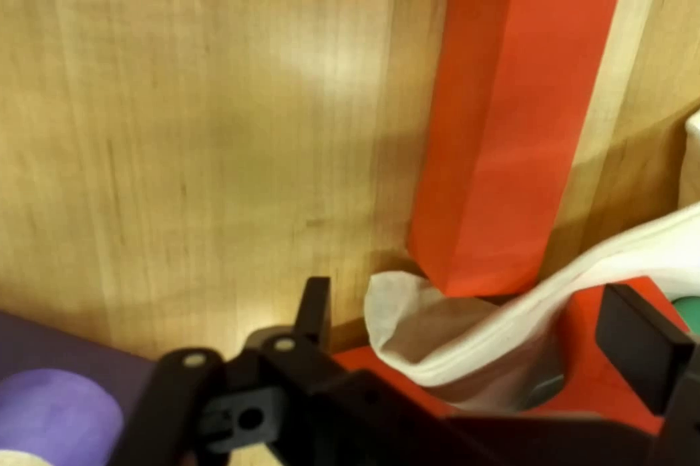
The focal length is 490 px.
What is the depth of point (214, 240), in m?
0.176
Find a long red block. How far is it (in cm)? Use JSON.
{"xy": [523, 45], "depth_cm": 14.0}
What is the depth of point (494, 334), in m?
0.173
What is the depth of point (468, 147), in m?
0.156
